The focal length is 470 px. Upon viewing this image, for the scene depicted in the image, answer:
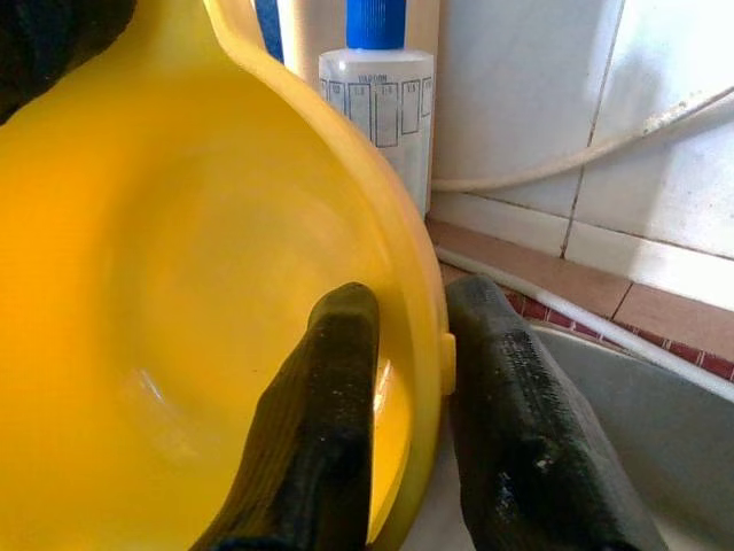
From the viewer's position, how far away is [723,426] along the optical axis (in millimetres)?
268

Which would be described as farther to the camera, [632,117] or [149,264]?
[632,117]

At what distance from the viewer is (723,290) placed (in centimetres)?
31.9

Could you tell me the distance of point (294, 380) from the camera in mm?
64

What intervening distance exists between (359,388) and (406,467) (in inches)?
0.76

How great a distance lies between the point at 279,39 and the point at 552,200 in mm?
239

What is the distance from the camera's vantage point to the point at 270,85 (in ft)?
0.25

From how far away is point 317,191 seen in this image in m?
0.11

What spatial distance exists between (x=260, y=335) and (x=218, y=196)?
41mm

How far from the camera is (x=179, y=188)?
0.13 metres

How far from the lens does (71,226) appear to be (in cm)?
13.8

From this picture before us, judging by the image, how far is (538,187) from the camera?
0.37 meters

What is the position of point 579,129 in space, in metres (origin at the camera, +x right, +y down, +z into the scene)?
(0.155, -0.100, 0.334)

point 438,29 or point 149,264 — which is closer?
point 149,264

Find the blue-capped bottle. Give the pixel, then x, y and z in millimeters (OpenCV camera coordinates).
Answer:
[379, 86], at (6, -86, 219)

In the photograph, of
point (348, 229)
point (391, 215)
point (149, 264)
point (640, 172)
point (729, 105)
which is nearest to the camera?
point (391, 215)

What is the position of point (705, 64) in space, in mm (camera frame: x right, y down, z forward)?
(204, -121, 277)

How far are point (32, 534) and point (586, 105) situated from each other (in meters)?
0.37
